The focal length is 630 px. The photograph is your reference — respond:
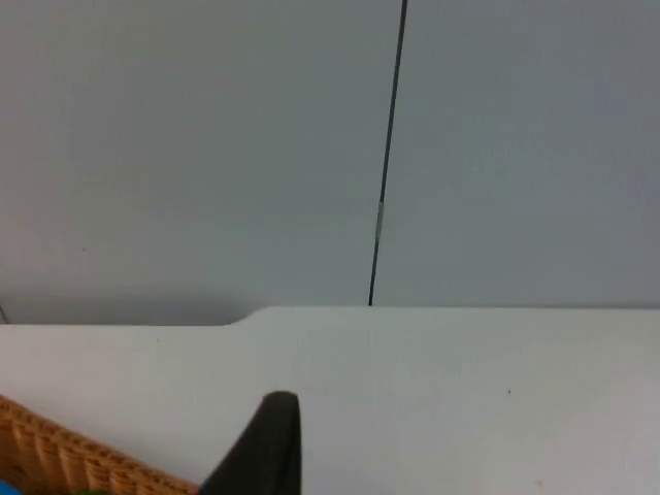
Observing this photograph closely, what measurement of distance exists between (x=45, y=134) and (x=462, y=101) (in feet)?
1.132

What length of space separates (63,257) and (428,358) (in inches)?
15.07

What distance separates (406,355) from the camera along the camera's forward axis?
654 mm

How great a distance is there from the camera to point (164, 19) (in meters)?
0.460

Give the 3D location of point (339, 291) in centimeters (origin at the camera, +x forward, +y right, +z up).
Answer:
(68.3, 1.2, -2.8)

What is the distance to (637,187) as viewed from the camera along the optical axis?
59.2 cm

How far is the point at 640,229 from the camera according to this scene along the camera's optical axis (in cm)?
63.2

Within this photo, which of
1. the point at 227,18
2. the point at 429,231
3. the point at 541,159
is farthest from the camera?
the point at 429,231

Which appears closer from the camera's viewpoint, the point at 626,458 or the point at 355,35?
the point at 355,35

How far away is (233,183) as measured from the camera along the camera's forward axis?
1.869 ft

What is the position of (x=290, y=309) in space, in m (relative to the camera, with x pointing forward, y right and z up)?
(0.697, -0.043, -0.050)

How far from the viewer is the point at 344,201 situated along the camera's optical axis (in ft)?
1.937

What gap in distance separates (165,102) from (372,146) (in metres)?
0.176

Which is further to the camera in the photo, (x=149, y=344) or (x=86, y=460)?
(x=149, y=344)

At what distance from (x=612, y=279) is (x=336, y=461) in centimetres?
36.1

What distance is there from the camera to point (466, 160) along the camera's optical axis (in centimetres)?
56.0

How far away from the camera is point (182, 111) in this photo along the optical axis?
0.516 metres

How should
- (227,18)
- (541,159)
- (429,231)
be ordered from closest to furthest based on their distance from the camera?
(227,18) → (541,159) → (429,231)

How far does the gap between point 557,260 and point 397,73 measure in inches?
11.25

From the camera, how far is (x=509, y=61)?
0.492m

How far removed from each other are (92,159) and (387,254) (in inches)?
11.51

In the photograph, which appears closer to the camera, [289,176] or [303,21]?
[303,21]

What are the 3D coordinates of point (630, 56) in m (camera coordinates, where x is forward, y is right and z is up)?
(0.493, 0.234, 0.163)
